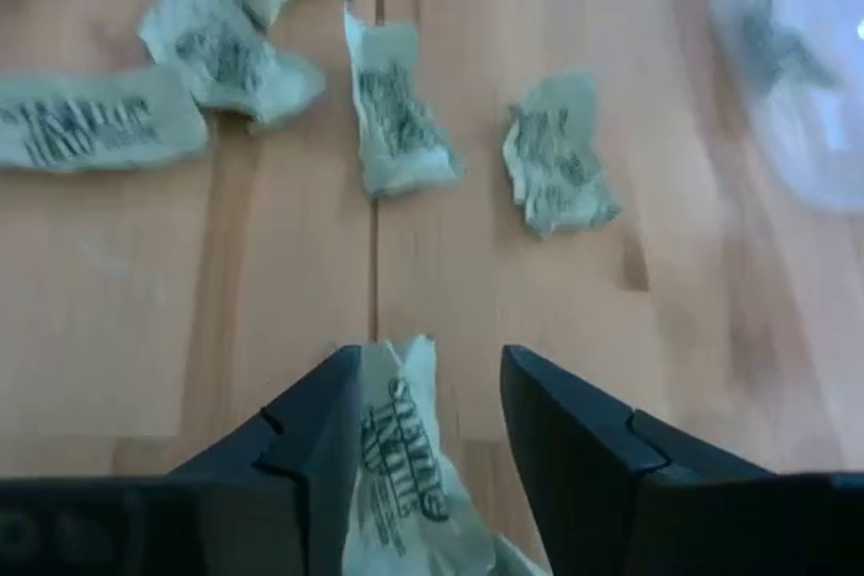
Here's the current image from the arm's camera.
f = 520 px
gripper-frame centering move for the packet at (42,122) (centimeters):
9.6 to the left, then 4.9 up
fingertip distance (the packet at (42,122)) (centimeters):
11.3
